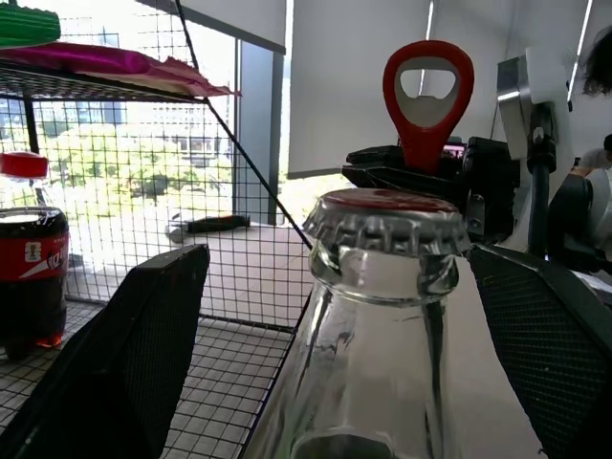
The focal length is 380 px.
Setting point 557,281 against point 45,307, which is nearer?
point 557,281

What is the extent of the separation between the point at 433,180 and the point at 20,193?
0.943 ft

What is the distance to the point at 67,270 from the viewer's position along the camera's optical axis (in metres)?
0.299

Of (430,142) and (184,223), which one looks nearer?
(430,142)

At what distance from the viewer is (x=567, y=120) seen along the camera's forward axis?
151 mm

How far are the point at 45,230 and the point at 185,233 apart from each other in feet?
1.139

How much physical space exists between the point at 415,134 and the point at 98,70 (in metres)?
0.152

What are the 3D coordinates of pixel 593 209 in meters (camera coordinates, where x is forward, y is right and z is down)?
(0.209, 0.162, -0.012)

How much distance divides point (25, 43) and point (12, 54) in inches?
0.73

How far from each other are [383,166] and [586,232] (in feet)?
0.417

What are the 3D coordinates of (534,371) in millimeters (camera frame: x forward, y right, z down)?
(72, 44, 27)

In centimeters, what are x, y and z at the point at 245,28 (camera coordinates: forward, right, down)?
(97.0, -15.8, -52.8)

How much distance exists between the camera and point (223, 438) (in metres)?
0.221

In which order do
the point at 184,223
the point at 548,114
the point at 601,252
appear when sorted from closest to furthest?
the point at 548,114
the point at 601,252
the point at 184,223

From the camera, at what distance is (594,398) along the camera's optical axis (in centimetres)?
5.8

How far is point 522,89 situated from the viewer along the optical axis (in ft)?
0.496

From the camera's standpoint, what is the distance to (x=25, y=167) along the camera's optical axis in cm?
27.1

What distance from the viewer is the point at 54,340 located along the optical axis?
0.989 feet

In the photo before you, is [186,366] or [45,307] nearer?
[186,366]

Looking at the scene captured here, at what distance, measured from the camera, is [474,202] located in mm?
187

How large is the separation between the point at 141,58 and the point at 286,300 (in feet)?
0.903

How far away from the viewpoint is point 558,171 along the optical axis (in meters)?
0.159

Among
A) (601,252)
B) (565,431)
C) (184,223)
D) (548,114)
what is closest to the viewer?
(565,431)
